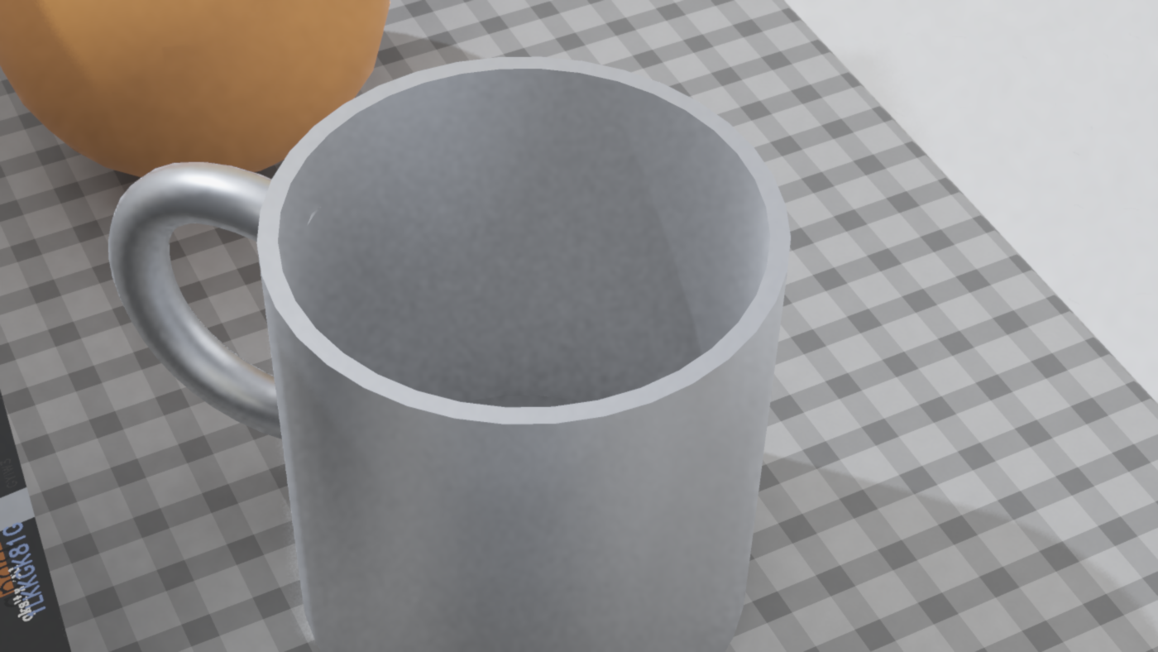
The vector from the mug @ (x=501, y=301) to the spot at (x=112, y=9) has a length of nine centimetres.
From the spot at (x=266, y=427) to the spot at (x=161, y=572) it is three centimetres.
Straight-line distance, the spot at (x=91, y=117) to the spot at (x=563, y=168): ten centimetres.
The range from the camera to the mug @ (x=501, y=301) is thirty-seven centimetres.
